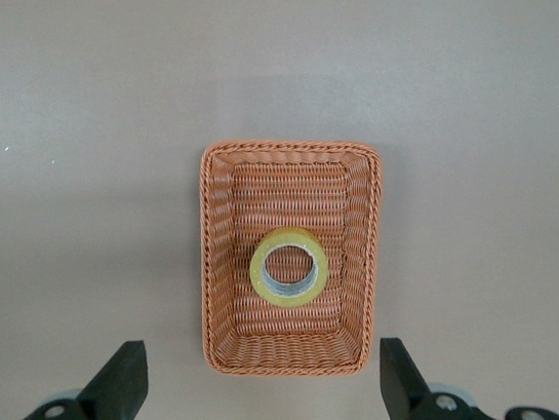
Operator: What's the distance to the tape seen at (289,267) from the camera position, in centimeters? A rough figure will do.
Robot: 62 cm.
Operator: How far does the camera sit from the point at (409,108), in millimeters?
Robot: Close to 574 mm.
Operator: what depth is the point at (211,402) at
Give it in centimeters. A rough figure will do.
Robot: About 66 cm.
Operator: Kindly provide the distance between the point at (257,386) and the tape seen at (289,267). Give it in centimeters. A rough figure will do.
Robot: The distance is about 21 cm.
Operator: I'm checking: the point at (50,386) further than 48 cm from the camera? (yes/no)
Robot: Yes
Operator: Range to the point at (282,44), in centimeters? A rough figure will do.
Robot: 56 cm.
